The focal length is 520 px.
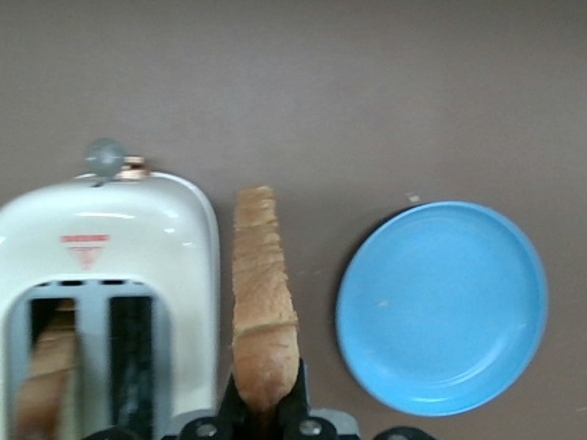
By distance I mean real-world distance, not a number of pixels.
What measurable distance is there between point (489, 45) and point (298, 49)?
0.182 metres

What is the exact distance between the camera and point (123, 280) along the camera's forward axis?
298mm

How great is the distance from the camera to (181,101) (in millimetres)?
440

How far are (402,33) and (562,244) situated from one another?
0.262 meters

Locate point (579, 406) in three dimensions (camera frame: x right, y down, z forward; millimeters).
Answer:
(295, 192, 541)

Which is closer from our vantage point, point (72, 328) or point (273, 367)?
point (273, 367)

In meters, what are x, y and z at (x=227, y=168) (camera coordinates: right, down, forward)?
(-0.057, -0.045, 0.453)

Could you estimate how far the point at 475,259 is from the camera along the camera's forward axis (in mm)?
491

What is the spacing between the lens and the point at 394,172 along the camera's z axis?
0.478 m

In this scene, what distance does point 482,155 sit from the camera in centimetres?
49.0

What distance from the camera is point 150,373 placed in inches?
12.36

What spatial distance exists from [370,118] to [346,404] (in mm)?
267

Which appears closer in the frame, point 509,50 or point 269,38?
point 269,38

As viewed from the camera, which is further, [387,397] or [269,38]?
[387,397]

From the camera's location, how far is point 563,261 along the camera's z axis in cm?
51.8

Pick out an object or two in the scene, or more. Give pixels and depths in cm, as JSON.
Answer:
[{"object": "toaster", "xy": [88, 261], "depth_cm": 28.7}, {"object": "slice", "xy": [265, 293], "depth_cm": 15.2}]

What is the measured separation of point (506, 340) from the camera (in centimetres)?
50.1

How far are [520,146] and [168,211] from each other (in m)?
0.357
